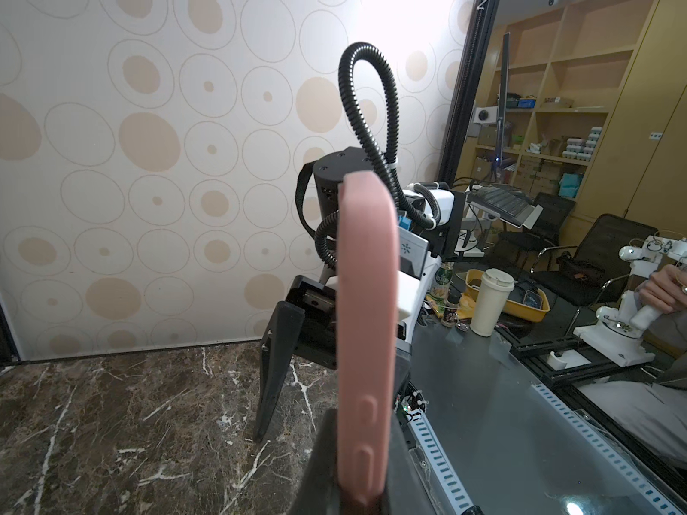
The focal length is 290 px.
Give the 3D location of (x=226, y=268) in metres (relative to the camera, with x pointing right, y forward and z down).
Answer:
(-0.293, 0.742, 0.025)

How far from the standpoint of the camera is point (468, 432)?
23.16 inches

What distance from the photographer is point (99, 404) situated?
22.08 inches

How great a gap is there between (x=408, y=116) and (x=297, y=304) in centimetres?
64.5

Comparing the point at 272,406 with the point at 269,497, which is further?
the point at 269,497

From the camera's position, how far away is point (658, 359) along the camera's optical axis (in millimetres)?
853

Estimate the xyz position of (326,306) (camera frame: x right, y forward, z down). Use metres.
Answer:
(-0.013, 0.228, 0.036)

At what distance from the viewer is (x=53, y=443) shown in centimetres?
49.2

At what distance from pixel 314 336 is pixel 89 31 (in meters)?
0.652

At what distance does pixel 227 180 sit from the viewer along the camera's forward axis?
665 mm

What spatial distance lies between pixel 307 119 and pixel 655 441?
111.5cm

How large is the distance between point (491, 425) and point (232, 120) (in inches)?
32.43

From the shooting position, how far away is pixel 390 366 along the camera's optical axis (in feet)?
0.198

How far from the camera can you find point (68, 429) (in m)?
0.515

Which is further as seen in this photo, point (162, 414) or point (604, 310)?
point (604, 310)

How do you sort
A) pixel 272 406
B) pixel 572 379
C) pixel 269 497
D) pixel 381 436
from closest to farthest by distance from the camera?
pixel 381 436
pixel 272 406
pixel 269 497
pixel 572 379

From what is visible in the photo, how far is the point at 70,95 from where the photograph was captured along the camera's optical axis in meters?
0.541
